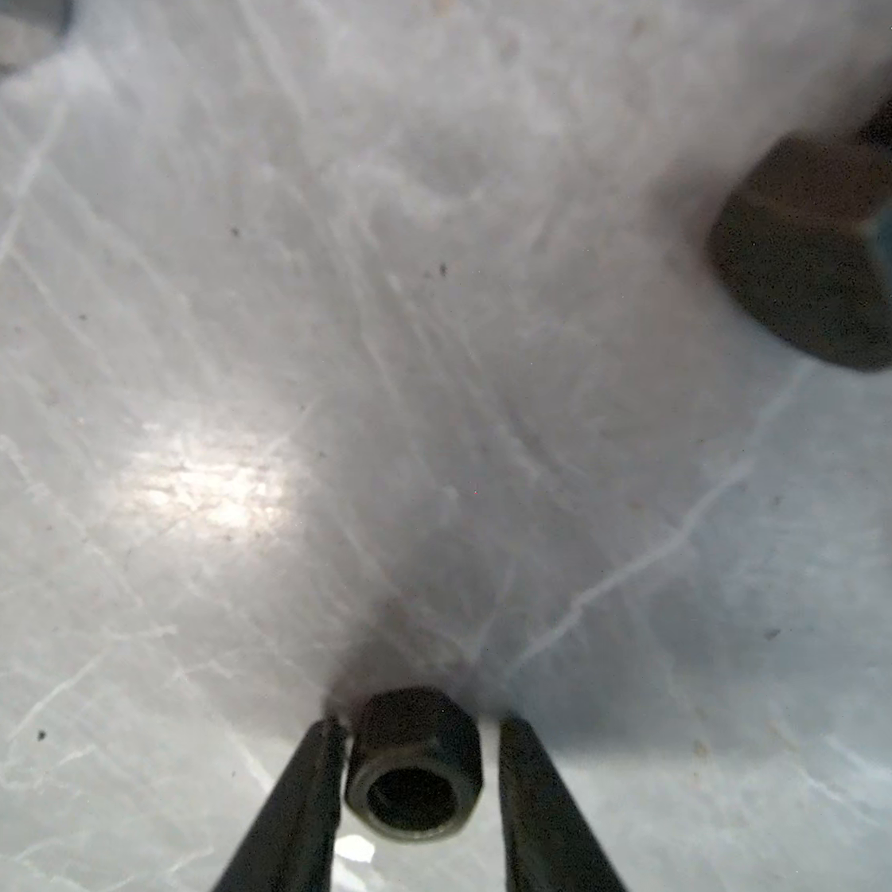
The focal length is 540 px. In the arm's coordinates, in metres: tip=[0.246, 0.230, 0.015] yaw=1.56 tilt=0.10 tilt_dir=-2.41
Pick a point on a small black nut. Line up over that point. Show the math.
Small black nut: at (413, 774)
Going straight down, the gripper lands at: (413, 749)
Error right in the image ≈ 0.000 m
Error up in the image ≈ -0.001 m
Image right, in the arm's axes = (cos(yaw), sin(yaw)) = (cos(1.56), sin(1.56)) = (0.011, 1.000)
Image up, in the arm's axes = (-sin(yaw), cos(yaw)) = (-1.000, 0.011)
Move = error right · image right + error up · image up = 0.000 · (0.011, 1.000) + (-0.001) · (-1.000, 0.011) = (0.001, 0.000) m
Target = tip + move = (0.246, 0.230) + (0.001, 0.000) = (0.247, 0.230) m
Distance to move = √(0.001² + 0.000²) = 0.001 m
Lined up to begin with (within 0.02 m)? 0.001 < 0.02, so yes
